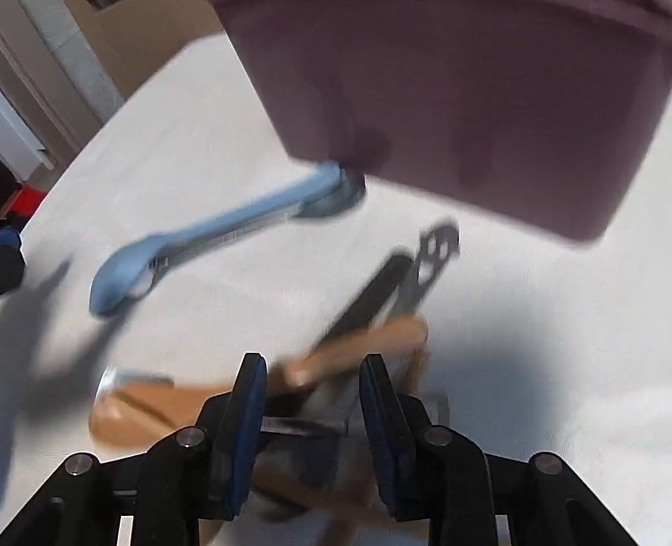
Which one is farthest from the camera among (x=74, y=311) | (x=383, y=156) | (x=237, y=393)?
(x=74, y=311)

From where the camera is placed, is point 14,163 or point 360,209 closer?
point 360,209

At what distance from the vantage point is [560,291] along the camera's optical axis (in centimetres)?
13.5

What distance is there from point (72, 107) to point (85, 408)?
52.8 cm

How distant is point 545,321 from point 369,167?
0.350 ft

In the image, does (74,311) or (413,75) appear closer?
(413,75)

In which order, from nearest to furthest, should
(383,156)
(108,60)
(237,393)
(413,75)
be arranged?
1. (237,393)
2. (413,75)
3. (383,156)
4. (108,60)

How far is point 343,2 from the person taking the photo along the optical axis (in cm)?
10.3

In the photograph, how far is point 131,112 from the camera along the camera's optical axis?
12.10 inches

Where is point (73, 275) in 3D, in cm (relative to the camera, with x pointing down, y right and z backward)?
(0.2, -17.0, -20.3)

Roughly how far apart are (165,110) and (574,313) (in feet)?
1.089

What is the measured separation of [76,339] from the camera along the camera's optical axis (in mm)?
175

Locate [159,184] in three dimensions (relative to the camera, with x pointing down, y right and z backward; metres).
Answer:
(-0.059, -0.117, -0.227)

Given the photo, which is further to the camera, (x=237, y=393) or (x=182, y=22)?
(x=182, y=22)

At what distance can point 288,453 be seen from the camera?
12.5 centimetres

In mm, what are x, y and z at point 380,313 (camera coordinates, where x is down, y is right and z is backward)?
(16, 17, -147)

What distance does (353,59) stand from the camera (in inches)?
4.90

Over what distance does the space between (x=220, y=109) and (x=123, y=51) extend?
1.167 feet

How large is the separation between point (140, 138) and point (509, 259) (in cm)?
28.7

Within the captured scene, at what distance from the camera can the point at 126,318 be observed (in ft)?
0.571

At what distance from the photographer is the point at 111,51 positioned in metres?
0.437

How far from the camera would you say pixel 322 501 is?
0.112 meters

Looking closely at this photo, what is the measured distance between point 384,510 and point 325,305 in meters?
0.084
